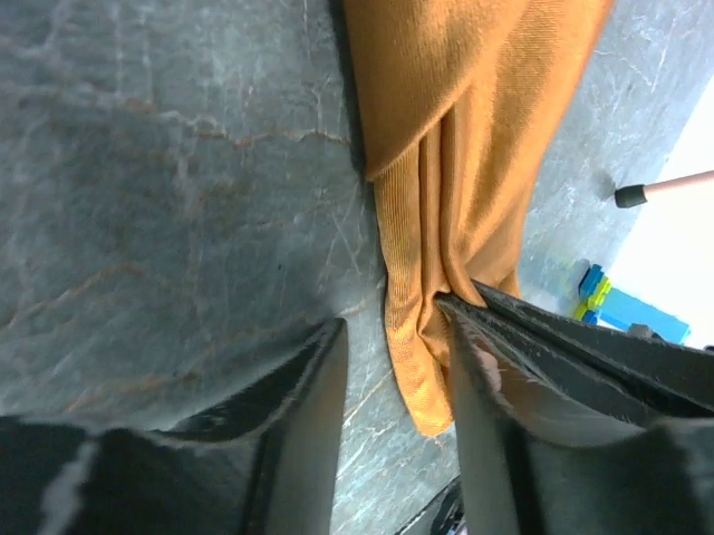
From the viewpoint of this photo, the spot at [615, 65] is 9.9 in away.
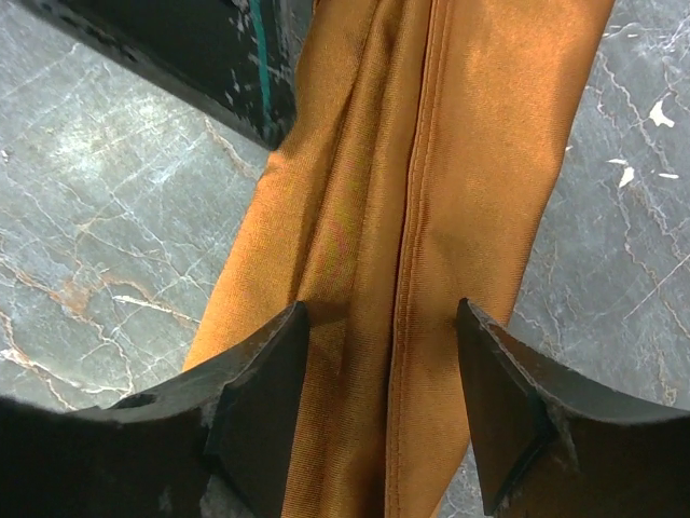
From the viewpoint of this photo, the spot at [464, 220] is 6.1 in away.
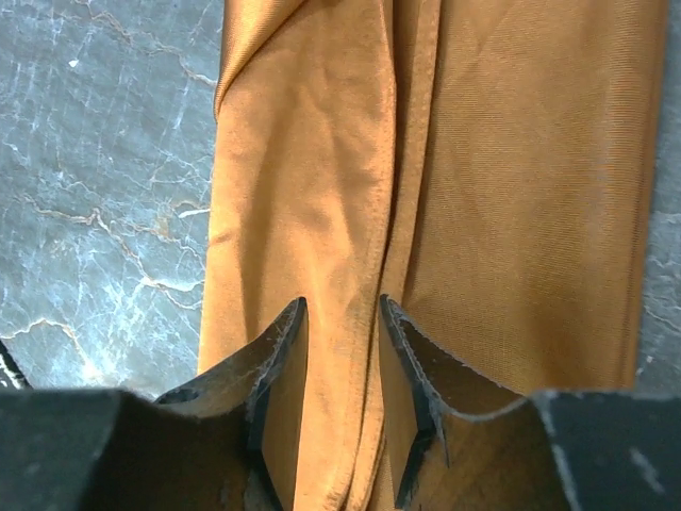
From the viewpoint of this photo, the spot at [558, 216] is 5.6 in away.
